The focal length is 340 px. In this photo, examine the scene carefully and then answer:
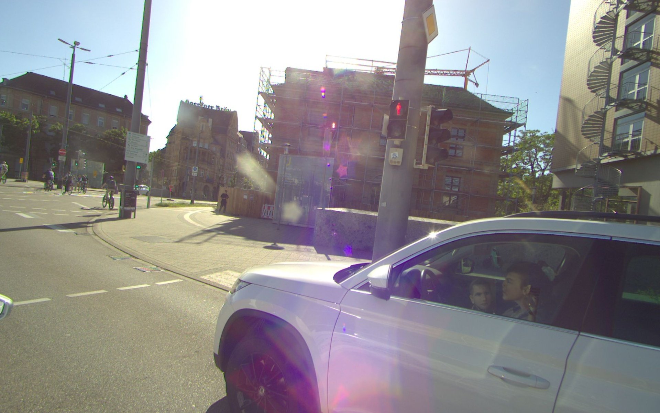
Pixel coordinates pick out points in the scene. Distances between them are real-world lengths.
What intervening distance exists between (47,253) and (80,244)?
5.19 feet

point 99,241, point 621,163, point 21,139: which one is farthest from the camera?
point 21,139

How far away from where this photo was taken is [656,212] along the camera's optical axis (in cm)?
2326

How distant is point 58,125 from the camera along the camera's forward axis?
194 ft

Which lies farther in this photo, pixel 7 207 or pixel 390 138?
pixel 7 207

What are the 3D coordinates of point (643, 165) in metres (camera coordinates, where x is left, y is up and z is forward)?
(-22.73, 3.55, 24.73)

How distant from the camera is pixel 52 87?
67.1 meters

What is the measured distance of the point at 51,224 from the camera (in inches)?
444

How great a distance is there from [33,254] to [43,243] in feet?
4.71

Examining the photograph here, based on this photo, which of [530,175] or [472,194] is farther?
[530,175]

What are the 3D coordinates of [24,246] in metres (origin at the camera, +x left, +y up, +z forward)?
(6.76, -0.66, 7.47)

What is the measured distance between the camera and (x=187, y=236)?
11.8 metres

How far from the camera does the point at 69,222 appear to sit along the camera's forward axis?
12429mm

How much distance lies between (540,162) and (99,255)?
64473mm

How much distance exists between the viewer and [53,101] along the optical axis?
65254 mm

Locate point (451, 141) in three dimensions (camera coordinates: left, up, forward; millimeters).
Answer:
(-1759, 1042, 4989)

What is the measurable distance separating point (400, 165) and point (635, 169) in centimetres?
3008

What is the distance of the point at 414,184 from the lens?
204 inches

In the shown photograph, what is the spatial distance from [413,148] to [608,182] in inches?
1162

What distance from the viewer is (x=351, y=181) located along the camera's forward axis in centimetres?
2806

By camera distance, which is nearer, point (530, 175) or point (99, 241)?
point (99, 241)

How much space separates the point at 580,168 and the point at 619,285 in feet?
101

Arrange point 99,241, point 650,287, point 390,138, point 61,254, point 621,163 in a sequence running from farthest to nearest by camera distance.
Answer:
point 621,163, point 99,241, point 61,254, point 390,138, point 650,287
